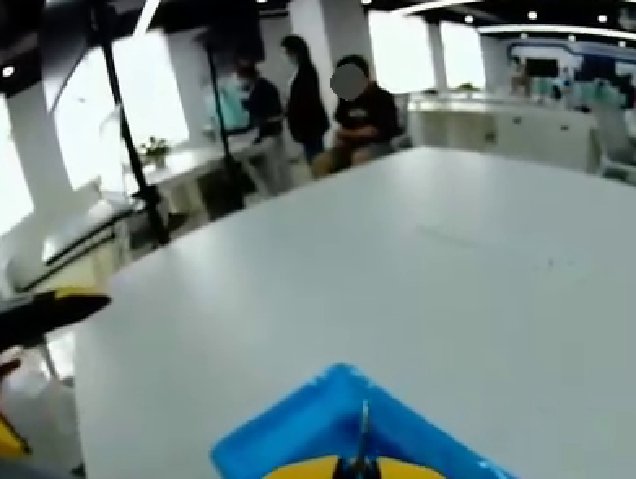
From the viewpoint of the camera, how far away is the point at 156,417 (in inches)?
11.48

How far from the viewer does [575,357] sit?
24.6 centimetres

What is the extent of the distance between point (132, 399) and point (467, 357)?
365 millimetres

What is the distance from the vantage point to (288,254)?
57.2 centimetres

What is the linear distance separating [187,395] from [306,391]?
0.535 ft

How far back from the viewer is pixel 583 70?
358.5 cm

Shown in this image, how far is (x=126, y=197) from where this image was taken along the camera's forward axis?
71.0 cm

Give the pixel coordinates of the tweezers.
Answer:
(365,422)

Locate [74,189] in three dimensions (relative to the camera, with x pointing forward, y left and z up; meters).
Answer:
(3.392, 2.964, 0.718)

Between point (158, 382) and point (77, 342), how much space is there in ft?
0.84

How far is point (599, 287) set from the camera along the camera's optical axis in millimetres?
325

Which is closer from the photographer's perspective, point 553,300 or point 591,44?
point 553,300

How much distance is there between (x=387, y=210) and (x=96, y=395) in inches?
23.05

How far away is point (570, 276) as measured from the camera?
0.36 meters

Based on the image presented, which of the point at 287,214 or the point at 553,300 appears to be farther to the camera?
the point at 287,214

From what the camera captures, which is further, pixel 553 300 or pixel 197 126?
pixel 197 126

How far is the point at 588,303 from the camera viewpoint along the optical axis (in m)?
0.31

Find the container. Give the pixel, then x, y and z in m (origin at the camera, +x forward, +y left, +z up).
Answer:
[295, 435], at (0.228, 0.020, -0.146)

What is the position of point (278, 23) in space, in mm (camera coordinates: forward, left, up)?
(4123, 612, 3043)
